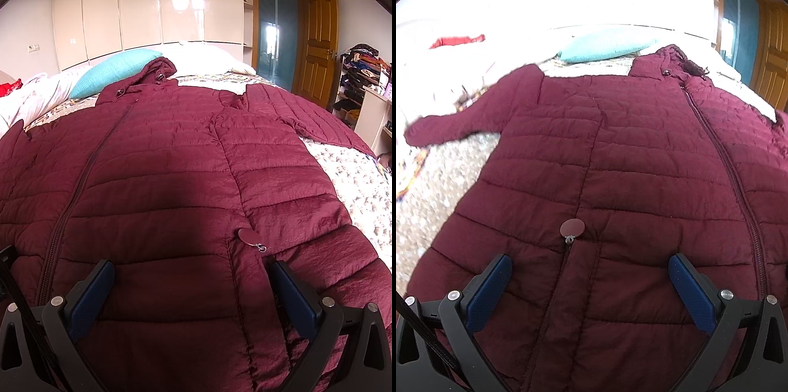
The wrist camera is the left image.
What's the distance from my viewpoint to the spot at pixel (84, 189)?
A: 13.0cm B: 2.7cm C: 28.4cm D: 6.0cm
A: 13.0cm
Tell me the distance between the camera and the spot at pixel (124, 122).
A: 21.5cm B: 30.3cm C: 15.3cm D: 10.8cm
A: 21.5cm
distance from camera to the turquoise pillow at (115, 71)?
A: 128.7cm B: 60.8cm
B: 60.8cm
Give me the depth of the spot at pixel (208, 204).
A: 8.1cm B: 5.7cm C: 11.4cm D: 4.0cm
C: 11.4cm
